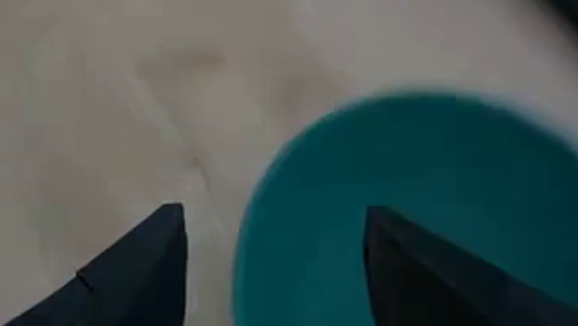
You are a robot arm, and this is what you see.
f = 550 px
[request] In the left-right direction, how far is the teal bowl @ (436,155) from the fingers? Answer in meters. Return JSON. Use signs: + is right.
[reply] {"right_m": 0.084}
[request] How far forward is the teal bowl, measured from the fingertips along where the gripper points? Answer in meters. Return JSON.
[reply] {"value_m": 0.124}
